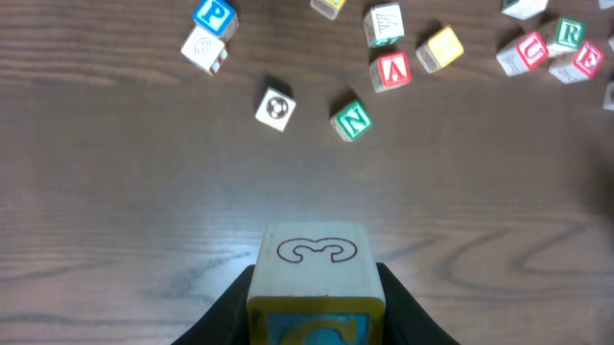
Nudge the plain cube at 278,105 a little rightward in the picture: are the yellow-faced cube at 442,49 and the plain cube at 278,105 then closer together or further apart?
closer together
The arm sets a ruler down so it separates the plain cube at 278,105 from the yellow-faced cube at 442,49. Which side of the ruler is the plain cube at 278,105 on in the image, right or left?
left
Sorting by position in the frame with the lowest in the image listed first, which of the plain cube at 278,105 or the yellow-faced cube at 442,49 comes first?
the plain cube
